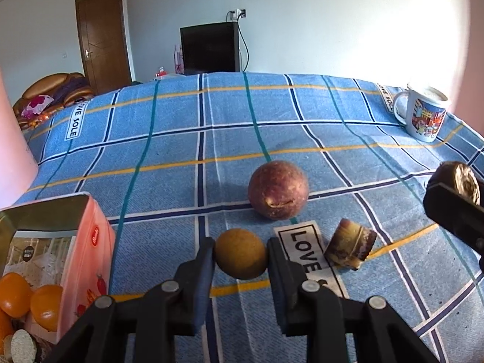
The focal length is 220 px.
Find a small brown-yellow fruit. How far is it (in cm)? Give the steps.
Pixel: (240, 258)
Edge pixels: (216, 254), (267, 254)
Span in pixels = 267 - 216 = 51 px
Physical span: about 2.6 cm
Distance = focal length * physical span / span in pixels = 220 * 2.6 / 51 = 11.2 cm
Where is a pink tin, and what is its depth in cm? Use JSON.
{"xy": [82, 249], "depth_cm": 11.5}
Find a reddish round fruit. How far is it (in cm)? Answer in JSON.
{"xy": [278, 190], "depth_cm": 16.2}
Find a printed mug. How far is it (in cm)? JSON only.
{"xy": [424, 115], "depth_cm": 28.9}
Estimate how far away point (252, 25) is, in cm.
130.1
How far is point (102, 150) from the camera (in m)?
0.284
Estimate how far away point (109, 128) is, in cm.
30.6
